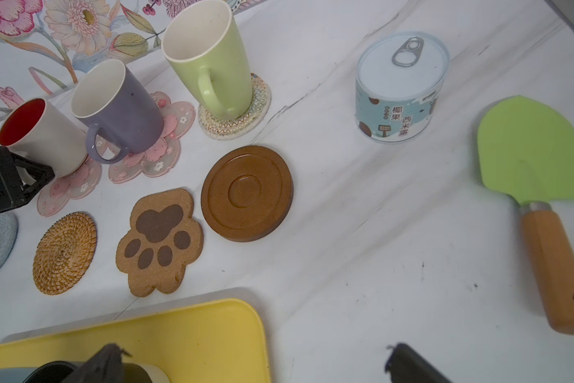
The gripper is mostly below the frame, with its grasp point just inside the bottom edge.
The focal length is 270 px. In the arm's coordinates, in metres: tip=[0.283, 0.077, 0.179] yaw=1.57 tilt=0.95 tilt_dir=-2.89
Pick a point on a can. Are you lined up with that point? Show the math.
Can: pixel (401, 86)
Spot straight below the gripper: (312, 348)
Offset right in the image ≈ 0.104 m
Offset up in the image ≈ 0.192 m
Image right, in the arm's axes = (cos(yaw), sin(yaw)) = (cos(1.57), sin(1.57)) = (0.001, 1.000)
Image up, in the arm's axes = (-sin(yaw), cos(yaw)) = (-1.000, 0.001)
Move = offset right · image right + offset up · image up = 0.104 · (0.001, 1.000) + 0.192 · (-1.000, 0.001) = (-0.192, 0.104) m
Target = tip + move = (0.283, 0.077) + (-0.192, 0.104) = (0.091, 0.181) m
Length of the move = √((-0.192)² + 0.104²) = 0.218 m
Lined up (within 0.02 m)? 0.218 ≥ 0.02, so no
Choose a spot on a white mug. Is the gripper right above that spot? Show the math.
White mug: pixel (42, 137)
Spot straight below the gripper: (312, 348)
Offset right in the image ≈ -0.327 m
Offset up in the image ≈ 0.243 m
Image right, in the arm's axes = (cos(yaw), sin(yaw)) = (cos(1.57), sin(1.57)) = (0.001, 1.000)
Image up, in the arm's axes = (-sin(yaw), cos(yaw)) = (-1.000, 0.001)
Move = offset right · image right + offset up · image up = -0.327 · (0.001, 1.000) + 0.243 · (-1.000, 0.001) = (-0.243, -0.327) m
Target = tip + move = (0.283, 0.077) + (-0.243, -0.327) = (0.040, -0.250) m
Length of the move = √((-0.243)² + (-0.327)²) = 0.407 m
Lined up (within 0.02 m)? 0.407 ≥ 0.02, so no
